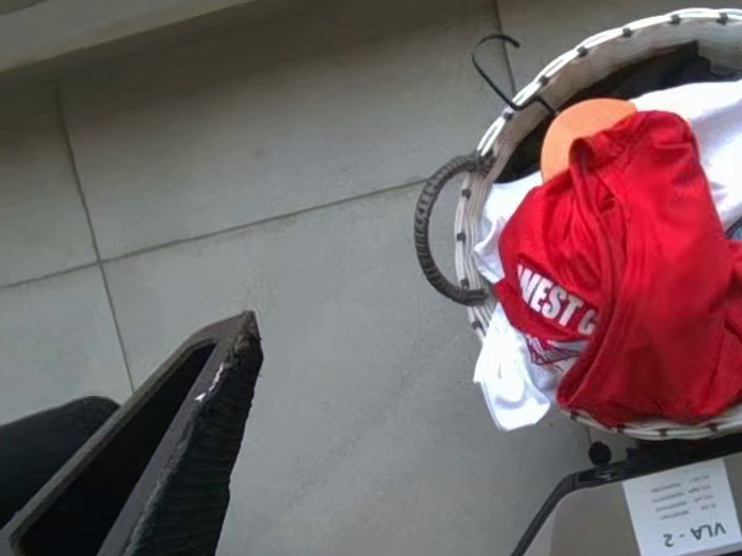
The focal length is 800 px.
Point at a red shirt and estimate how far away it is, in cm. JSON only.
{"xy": [644, 282], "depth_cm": 61.6}
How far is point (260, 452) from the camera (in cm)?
112.6
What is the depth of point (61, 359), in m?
1.162
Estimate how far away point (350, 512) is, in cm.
112.2
